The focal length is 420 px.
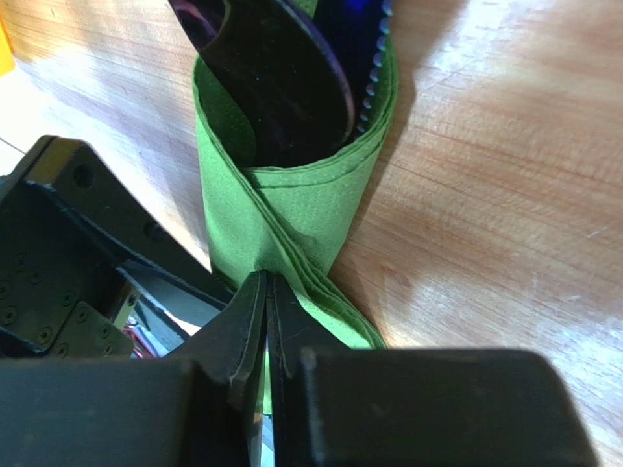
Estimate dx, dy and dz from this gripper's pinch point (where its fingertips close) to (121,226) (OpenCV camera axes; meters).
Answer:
(-0.050, -0.019, -0.009)

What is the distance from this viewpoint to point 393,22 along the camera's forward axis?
0.234 feet

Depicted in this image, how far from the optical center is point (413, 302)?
0.12 metres

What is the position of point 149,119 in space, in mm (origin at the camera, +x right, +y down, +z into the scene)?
(-64, -45, 158)

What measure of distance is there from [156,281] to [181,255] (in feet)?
0.05

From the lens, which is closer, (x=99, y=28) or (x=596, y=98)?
(x=596, y=98)

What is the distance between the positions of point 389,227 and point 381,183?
13 millimetres

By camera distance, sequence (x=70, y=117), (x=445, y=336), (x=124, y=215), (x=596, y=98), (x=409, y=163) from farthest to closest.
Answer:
(x=70, y=117), (x=124, y=215), (x=445, y=336), (x=409, y=163), (x=596, y=98)

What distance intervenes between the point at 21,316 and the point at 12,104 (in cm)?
26.7

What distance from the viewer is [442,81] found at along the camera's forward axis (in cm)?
7.3

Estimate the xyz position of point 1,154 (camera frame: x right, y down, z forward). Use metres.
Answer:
(-0.363, -0.092, 0.452)

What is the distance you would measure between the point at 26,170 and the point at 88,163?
0.02 m

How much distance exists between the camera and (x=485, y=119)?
0.07 metres

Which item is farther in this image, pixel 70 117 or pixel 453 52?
pixel 70 117

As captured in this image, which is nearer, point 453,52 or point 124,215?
point 453,52

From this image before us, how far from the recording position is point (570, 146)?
0.07 metres

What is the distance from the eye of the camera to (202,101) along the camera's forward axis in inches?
4.07

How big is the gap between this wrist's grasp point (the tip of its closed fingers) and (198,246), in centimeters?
7.8

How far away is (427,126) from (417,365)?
56mm

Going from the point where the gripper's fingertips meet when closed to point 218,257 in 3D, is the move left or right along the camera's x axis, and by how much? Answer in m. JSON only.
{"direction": "left", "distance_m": 0.019}

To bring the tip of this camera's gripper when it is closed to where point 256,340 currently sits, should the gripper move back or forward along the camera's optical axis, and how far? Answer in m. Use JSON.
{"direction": "back", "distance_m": 0.062}

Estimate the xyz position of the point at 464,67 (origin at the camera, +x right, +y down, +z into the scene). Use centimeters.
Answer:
(2.4, -2.6, 6.9)

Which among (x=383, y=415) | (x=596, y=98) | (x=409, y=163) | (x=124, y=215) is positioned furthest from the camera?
(x=124, y=215)

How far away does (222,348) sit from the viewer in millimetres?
80

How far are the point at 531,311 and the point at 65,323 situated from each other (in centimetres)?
14.6

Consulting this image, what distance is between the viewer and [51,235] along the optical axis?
13.3 cm

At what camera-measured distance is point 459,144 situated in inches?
3.08
